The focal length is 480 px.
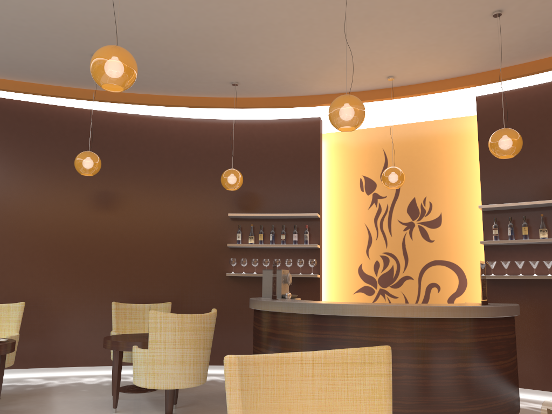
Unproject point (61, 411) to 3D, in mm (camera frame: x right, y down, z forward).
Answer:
(-2101, 2000, 4687)

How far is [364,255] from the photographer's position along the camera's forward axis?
7477 millimetres

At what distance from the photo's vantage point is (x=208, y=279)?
7069 mm

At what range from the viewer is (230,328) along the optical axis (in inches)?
274

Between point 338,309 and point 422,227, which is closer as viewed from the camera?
point 338,309

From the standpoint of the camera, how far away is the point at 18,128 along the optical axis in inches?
266

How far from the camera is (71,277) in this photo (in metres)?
6.72

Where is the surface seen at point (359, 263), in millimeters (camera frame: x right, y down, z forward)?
(1305, 883, 7492)

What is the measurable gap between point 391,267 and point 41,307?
16.5 feet

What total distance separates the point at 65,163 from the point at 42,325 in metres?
2.29

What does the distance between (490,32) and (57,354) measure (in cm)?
672

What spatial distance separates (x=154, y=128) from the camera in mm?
7332

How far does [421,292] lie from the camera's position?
277 inches

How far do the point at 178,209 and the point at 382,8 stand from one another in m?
4.04

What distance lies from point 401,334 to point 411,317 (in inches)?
6.9

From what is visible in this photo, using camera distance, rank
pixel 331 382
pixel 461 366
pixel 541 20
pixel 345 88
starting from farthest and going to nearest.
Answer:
pixel 345 88 > pixel 541 20 > pixel 461 366 > pixel 331 382

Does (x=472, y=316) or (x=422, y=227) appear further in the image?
(x=422, y=227)

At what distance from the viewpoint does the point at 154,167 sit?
7238 millimetres

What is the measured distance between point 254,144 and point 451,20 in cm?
338

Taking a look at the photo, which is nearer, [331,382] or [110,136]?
[331,382]

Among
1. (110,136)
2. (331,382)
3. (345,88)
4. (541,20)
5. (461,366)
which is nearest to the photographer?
(331,382)

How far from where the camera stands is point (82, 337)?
6642 millimetres

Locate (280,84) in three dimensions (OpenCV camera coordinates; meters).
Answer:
(0.06, -1.70, 6.64)
